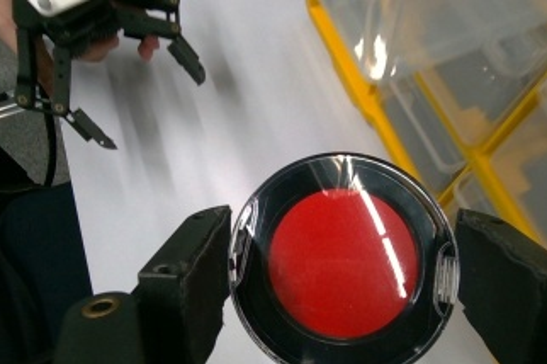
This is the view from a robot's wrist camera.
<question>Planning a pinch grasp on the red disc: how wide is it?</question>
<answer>3.3 centimetres</answer>
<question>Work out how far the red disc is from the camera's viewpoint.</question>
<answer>8.3 centimetres</answer>
